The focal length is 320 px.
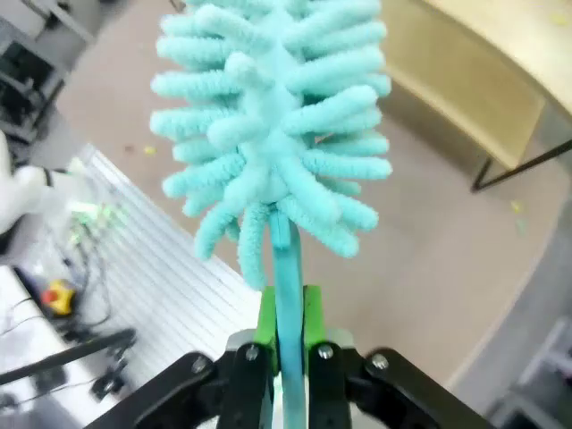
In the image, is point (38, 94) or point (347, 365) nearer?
point (347, 365)

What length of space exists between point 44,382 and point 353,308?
81.9 cm

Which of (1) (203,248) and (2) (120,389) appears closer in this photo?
(1) (203,248)

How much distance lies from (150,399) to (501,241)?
2.076ft

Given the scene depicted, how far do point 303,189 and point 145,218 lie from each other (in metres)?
0.790

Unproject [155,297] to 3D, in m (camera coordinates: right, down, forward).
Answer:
(-0.335, 0.196, 0.766)

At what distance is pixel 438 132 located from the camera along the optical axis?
1.833 ft

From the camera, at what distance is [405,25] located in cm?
42.6

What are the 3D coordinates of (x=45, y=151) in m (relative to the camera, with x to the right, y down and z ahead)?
(-1.613, -0.462, 1.708)

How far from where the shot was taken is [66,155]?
5.439 feet

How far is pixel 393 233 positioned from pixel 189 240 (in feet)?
1.572

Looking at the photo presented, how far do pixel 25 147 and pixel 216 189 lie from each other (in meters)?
2.526

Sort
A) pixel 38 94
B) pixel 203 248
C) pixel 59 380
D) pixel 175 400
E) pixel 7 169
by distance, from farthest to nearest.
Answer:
pixel 38 94
pixel 59 380
pixel 7 169
pixel 203 248
pixel 175 400

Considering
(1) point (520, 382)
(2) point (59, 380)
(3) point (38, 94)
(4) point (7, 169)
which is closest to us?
(4) point (7, 169)

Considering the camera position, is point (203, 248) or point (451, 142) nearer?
point (203, 248)

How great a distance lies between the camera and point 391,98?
0.577 m

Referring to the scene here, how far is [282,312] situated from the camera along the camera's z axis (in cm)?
11.2

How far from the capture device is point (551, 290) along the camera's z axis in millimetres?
1199

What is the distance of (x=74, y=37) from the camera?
178.9cm

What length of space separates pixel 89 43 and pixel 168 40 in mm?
2388

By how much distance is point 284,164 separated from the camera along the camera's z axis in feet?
0.309

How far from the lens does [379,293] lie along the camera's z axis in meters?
0.555

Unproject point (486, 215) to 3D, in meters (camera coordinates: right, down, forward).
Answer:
(0.380, -0.009, 0.532)
